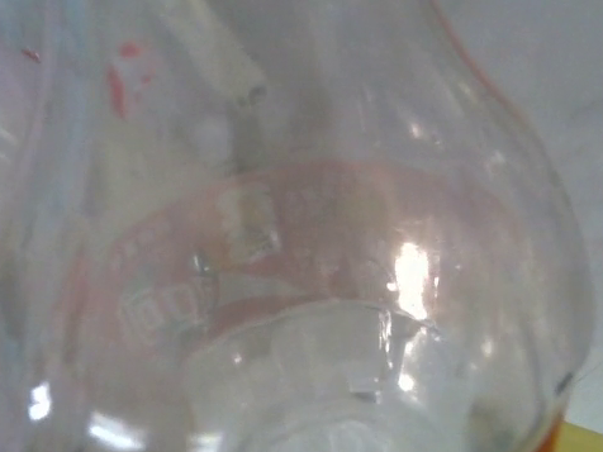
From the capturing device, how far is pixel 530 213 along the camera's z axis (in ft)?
1.119

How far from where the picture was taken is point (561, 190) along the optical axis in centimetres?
33.7

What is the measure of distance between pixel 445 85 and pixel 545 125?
0.249 ft

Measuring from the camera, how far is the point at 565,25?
341mm

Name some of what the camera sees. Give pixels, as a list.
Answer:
- clear bottle (303, 318)

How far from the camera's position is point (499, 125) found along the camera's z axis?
14.01 inches

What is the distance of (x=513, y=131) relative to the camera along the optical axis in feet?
1.160

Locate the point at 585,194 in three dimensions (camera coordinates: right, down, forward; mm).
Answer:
(190, -21, 324)

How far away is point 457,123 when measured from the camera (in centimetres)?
35.5

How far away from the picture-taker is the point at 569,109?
1.096 feet

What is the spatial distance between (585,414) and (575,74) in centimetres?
22.8

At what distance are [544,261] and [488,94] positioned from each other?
127 mm

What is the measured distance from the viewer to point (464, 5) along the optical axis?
368 millimetres

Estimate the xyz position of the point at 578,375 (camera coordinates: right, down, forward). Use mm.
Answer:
(181, 97, 312)

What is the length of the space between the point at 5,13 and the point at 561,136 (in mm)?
492
